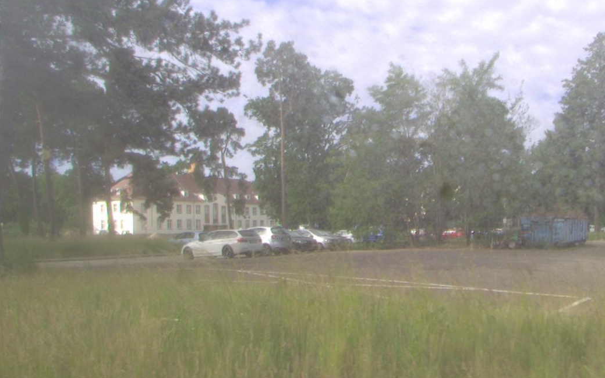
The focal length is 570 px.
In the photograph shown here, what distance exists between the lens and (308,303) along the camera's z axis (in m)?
5.96

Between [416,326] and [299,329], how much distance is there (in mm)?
1147

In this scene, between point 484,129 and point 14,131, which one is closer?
point 14,131

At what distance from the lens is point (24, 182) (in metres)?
86.7

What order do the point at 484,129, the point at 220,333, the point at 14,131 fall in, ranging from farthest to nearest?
the point at 484,129 > the point at 14,131 > the point at 220,333

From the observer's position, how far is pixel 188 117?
18890 millimetres

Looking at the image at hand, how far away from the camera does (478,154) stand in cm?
2999

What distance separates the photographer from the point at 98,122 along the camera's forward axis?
78.2ft

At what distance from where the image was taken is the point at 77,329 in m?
4.58

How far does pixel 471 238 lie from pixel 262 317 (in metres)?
27.7

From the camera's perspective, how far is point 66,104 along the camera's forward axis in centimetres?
2293

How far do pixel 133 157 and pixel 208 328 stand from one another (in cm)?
4231

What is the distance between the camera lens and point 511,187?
107 feet

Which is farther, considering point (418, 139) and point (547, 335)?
point (418, 139)

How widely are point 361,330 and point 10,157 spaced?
15698 millimetres

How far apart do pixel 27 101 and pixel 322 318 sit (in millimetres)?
20680

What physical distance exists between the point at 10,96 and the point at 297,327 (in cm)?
1501

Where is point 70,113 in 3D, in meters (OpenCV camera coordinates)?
(-8.44, -2.64, 23.51)

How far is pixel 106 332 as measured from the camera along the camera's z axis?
16.2ft

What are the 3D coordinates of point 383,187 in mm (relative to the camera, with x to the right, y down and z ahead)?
(4540, -79, 31600)

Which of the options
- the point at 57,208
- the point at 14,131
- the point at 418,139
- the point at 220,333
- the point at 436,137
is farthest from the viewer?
the point at 57,208

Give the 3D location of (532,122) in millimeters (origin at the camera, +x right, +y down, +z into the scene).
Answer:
(11765, -3333, 28145)

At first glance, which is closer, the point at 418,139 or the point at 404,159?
the point at 404,159
